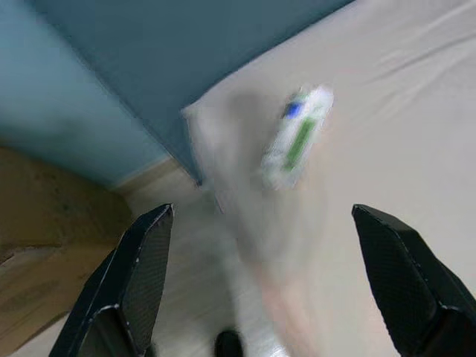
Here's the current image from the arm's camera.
Q: Is the breadth of the white-and-green tube smaller than 20 millimeters? Format: JSON
A: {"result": false}
Q: how far away is the white-and-green tube from the camera in this shot
Use millimetres. Format: JSON
A: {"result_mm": 361}
